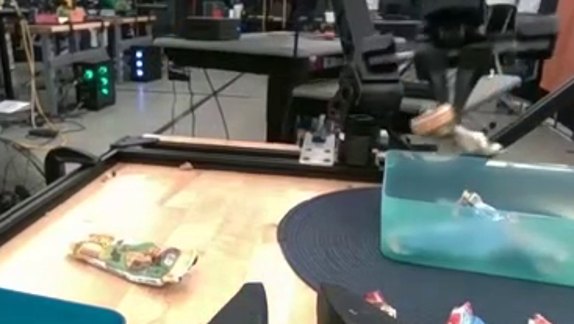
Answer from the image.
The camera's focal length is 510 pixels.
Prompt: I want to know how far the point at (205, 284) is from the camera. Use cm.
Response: roughly 43.5 centimetres

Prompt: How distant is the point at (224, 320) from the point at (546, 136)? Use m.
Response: roughly 4.040 metres

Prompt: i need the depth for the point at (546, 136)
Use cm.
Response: roughly 369.7 centimetres

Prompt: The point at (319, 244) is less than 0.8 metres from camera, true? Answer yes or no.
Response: yes

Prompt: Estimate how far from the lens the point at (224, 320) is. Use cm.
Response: roughly 8.2 centimetres

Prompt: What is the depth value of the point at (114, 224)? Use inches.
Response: roughly 21.3 inches

